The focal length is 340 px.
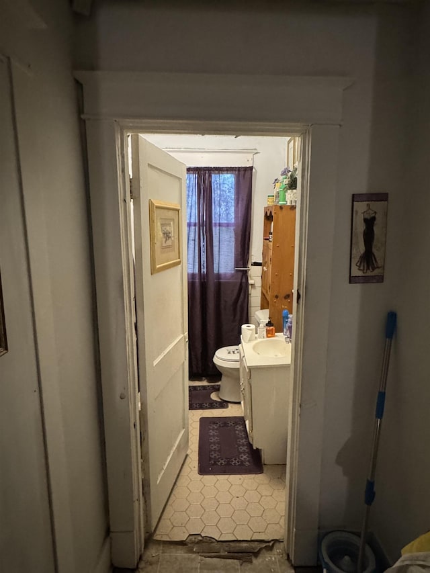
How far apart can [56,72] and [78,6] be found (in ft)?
0.98

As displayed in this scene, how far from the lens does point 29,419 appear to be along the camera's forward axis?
97cm

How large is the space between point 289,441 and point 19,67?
173cm

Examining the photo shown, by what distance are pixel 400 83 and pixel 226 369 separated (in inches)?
93.4

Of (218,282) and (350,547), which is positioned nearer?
(350,547)

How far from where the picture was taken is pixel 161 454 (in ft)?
6.22

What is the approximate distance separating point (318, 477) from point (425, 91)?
1.68 metres

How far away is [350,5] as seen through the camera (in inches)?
51.3

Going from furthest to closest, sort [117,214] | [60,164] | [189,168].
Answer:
1. [189,168]
2. [117,214]
3. [60,164]

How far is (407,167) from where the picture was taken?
1396 millimetres

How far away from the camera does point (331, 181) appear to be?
138cm

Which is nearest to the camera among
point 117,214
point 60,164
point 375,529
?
point 60,164

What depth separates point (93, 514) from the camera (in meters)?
1.44

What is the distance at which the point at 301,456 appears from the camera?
1.56 metres

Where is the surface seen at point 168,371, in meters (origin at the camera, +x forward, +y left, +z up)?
(1.93, 0.26, -0.48)

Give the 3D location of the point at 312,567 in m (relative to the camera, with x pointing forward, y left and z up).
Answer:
(1.63, -0.47, -1.35)

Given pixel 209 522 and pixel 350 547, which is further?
pixel 209 522

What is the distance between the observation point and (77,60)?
1.29 m

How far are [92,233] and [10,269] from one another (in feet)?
1.77

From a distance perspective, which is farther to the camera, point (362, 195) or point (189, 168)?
point (189, 168)

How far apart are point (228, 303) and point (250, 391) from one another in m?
1.42

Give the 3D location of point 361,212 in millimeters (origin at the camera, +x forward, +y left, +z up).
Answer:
(1416, -609, 308)

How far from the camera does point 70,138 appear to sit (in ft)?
4.09
